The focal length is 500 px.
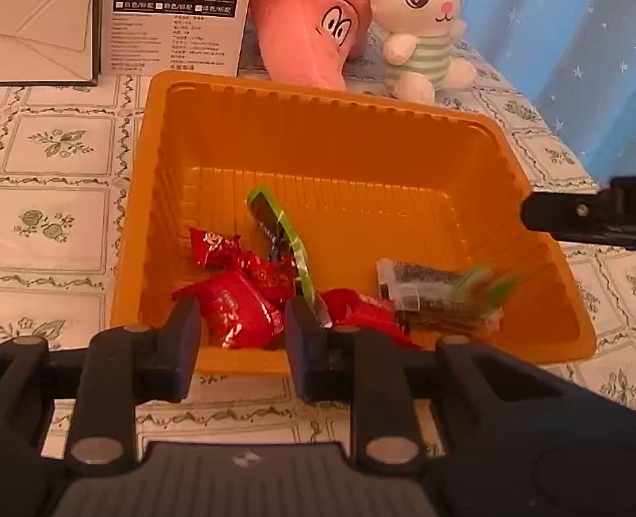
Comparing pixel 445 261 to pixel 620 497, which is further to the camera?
pixel 445 261

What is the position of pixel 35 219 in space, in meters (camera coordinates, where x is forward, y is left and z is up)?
(0.297, 0.187, 0.022)

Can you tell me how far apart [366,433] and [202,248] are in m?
0.238

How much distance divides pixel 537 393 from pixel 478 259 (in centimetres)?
30.6

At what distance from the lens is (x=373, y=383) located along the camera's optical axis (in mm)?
84

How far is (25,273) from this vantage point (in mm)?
272

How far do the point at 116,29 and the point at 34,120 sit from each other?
11.2 centimetres

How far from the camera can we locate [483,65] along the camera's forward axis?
64.2 centimetres

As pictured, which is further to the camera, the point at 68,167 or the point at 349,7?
the point at 349,7

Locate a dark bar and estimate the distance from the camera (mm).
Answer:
[427, 281], 326 mm

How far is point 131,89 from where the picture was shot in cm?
41.4

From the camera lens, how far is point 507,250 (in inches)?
13.82

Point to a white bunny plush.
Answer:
(421,7)

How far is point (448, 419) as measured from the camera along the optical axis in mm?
87

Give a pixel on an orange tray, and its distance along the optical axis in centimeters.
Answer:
(326, 135), 36.6 centimeters

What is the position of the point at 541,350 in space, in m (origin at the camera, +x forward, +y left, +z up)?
(0.262, -0.126, -0.055)

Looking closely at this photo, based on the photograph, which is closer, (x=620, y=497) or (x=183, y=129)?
(x=620, y=497)

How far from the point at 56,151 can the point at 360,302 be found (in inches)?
10.00

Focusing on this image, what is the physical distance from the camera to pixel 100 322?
0.888 feet

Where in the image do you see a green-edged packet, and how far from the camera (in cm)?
(282, 233), 29.6 cm

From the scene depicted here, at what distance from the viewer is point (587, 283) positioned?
40.7 cm
